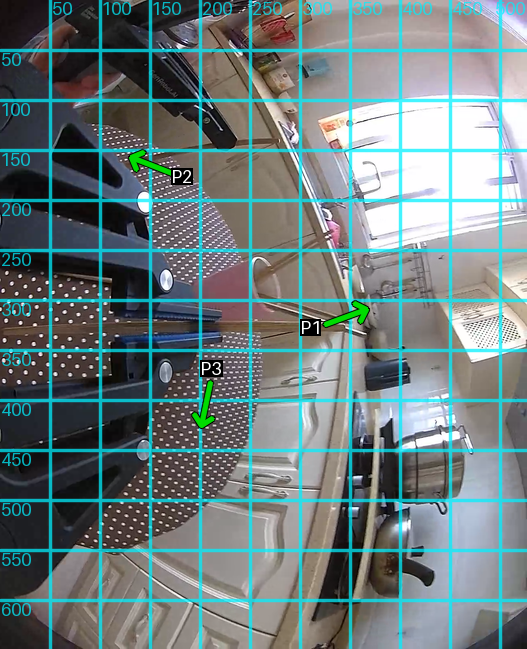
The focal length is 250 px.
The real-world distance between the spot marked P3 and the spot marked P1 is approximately 1.401 m.
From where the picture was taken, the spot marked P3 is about 0.322 m away.
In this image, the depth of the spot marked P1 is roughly 1.524 m.
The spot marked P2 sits 0.270 m from the camera.
